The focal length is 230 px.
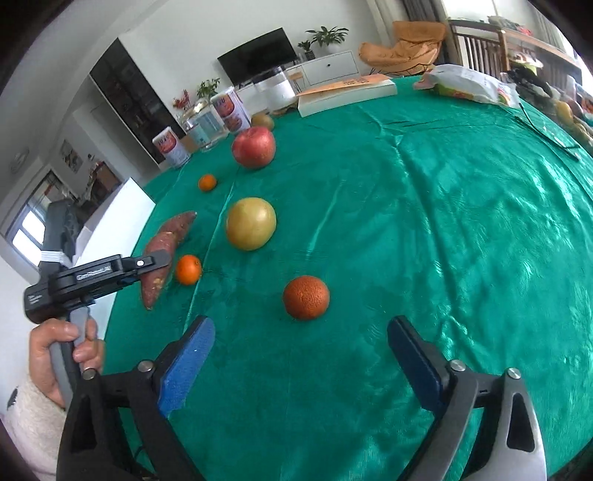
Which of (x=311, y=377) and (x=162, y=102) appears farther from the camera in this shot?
(x=162, y=102)

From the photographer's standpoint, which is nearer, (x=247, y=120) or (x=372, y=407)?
(x=372, y=407)

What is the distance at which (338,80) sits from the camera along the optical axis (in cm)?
206.1

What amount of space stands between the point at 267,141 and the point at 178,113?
3.255 m

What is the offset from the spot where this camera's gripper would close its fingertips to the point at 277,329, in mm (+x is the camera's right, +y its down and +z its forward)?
(-18, 22, 40)

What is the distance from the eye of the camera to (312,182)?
25.6 cm

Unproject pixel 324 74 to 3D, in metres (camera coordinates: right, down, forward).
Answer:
(0.286, -2.073, 2.005)

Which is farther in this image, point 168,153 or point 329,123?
point 168,153

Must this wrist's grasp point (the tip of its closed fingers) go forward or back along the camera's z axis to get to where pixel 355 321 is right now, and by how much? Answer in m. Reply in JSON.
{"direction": "forward", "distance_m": 0.021}

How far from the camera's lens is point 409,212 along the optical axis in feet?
0.593

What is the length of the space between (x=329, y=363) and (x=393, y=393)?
4.8cm

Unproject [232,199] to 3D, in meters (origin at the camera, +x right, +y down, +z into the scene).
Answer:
(-0.097, -0.079, 0.312)

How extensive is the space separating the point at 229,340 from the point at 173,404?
0.121 meters

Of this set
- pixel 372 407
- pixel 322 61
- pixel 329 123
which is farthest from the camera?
pixel 322 61

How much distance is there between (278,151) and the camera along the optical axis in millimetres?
344

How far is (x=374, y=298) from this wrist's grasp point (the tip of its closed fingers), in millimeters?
57

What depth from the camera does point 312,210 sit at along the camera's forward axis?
0.229m

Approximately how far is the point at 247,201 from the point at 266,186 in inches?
3.41

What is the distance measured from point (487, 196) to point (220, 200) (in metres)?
0.345

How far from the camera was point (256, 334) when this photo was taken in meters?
0.174

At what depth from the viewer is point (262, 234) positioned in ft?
0.700

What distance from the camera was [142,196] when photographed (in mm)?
428

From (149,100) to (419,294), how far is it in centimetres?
373.7

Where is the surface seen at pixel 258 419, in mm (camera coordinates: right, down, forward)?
(-30, 120, 131)

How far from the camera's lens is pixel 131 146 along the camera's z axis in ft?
9.450

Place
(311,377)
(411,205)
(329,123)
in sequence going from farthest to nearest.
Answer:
1. (329,123)
2. (411,205)
3. (311,377)

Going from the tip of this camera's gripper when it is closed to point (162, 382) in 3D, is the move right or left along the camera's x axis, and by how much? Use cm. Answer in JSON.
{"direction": "left", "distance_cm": 4.8}
